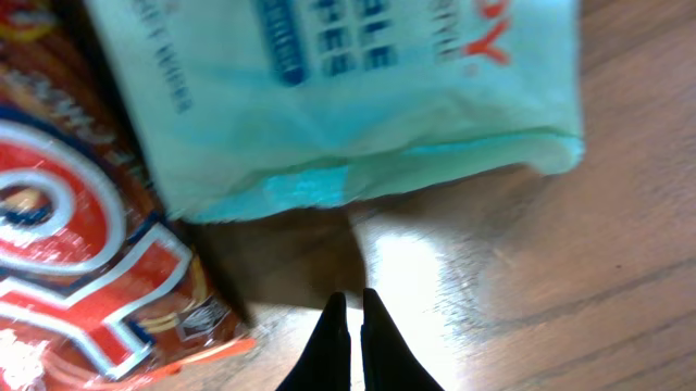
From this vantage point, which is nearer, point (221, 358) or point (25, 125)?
point (25, 125)

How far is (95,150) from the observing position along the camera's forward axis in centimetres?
7.0

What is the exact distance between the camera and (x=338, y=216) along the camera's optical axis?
0.09 metres

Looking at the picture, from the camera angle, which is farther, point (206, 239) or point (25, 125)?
point (206, 239)

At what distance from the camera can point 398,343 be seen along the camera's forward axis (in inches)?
2.67

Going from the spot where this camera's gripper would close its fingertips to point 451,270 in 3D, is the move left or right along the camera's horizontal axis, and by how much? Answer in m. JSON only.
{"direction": "right", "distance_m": 0.031}

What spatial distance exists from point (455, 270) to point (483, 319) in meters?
0.02

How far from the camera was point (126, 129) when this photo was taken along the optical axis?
0.258ft

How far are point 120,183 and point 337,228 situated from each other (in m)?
0.05

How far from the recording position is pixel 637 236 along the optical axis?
0.329ft

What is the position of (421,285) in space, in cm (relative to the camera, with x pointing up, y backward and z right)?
(-2.6, -10.1, 2.2)

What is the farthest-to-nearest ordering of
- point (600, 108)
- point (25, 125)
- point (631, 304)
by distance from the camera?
point (631, 304) → point (600, 108) → point (25, 125)

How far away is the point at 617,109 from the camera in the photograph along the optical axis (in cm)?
8.7

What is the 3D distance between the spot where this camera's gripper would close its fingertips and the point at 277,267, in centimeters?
2.3

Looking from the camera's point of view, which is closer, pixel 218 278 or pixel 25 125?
pixel 25 125

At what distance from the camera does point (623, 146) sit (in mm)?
91

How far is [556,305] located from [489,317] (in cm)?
2.1

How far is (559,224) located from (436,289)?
0.04 m

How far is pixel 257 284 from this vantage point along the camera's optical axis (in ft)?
0.32

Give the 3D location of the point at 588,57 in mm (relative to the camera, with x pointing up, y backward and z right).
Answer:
(32, -83, 58)

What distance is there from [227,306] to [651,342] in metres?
0.14

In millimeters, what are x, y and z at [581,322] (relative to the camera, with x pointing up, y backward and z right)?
(-40, -109, 74)

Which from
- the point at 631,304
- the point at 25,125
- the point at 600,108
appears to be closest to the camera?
the point at 25,125

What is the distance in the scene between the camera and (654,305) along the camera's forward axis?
0.358 ft

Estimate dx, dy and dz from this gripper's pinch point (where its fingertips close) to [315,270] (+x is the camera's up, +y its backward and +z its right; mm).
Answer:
(14, -2, -8)

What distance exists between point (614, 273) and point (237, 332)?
0.366ft
